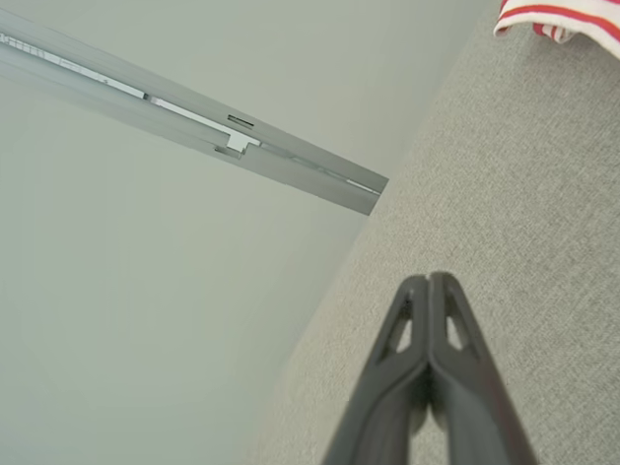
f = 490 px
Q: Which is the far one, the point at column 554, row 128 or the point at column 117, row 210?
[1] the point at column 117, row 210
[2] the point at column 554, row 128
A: [1]
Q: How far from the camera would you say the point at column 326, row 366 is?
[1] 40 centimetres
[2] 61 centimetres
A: [1]
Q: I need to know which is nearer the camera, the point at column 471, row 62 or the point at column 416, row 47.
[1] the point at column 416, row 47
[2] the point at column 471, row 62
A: [2]
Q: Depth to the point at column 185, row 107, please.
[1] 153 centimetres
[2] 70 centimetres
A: [2]
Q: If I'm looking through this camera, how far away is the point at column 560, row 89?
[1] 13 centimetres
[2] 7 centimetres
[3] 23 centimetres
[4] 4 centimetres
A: [3]
